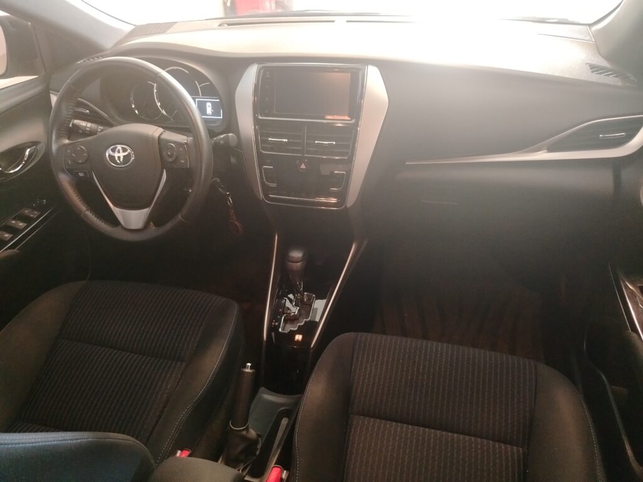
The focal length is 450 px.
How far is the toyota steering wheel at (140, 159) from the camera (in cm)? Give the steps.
Opposite edges: (130, 57), (130, 242)
Actual size: about 39.2 cm
Size in the image = 242 - 57 = 185 px
Depth = focal length * actual size / size in the image = 450 * 39.2 / 185 = 95.4 cm
